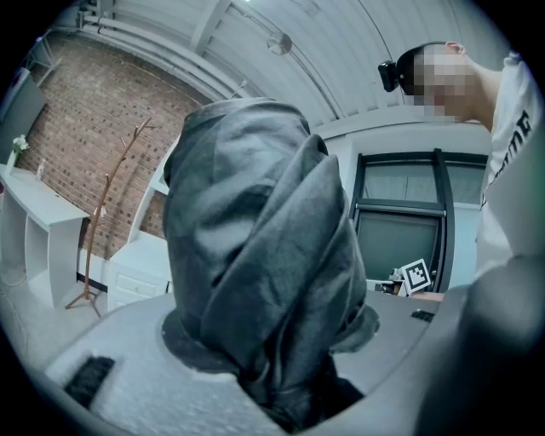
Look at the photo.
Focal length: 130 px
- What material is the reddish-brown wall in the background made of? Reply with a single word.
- Brick
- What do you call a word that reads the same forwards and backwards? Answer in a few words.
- A palindrome
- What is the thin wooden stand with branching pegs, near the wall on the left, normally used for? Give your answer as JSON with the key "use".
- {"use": "hanging coats and hats"}
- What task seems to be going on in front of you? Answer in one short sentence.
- Someone seems to be handling a dark piece of cloth draped over a table or stand.
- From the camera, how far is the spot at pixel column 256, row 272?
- Approximately 54 mm.
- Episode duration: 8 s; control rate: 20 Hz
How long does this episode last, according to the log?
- The episode lasts 8 seconds.
